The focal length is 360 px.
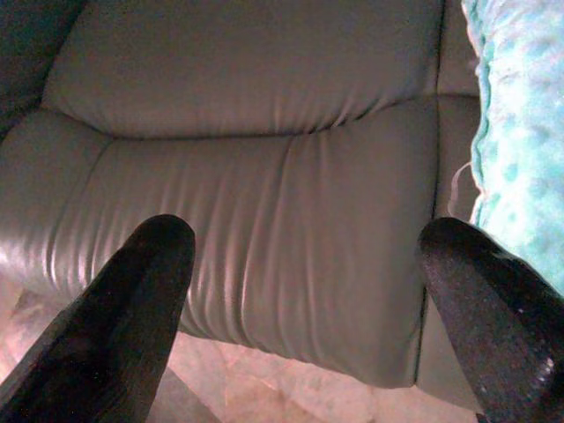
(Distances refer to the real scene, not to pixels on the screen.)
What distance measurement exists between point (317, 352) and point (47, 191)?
376mm

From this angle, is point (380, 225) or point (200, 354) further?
point (200, 354)

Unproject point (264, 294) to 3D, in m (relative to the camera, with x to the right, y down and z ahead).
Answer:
(-0.019, 0.074, 0.321)

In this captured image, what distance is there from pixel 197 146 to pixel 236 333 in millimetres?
201

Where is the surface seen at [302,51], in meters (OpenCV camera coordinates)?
(0.017, -0.163, 0.361)

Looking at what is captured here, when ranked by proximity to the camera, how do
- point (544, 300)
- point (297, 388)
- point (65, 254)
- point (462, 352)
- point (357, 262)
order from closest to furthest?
point (544, 300)
point (462, 352)
point (357, 262)
point (65, 254)
point (297, 388)

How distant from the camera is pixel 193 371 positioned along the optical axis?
850 millimetres

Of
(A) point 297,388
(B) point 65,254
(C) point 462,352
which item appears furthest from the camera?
(A) point 297,388

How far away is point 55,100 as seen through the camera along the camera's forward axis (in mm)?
491

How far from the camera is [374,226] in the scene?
0.963 feet

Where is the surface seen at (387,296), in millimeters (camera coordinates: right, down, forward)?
(78, 66, 278)

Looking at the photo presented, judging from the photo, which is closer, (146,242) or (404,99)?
(146,242)

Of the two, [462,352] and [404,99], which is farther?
[404,99]

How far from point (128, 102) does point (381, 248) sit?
14.00 inches

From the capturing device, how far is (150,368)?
0.073 meters

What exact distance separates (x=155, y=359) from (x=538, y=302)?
0.075 meters

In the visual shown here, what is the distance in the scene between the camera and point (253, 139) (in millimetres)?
371

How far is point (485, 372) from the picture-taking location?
0.074 meters

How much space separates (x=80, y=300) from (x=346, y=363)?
10.80 inches

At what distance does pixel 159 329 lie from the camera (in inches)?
3.02

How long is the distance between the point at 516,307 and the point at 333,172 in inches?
10.40

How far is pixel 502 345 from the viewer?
0.068 metres

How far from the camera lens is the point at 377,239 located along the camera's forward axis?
29.0cm
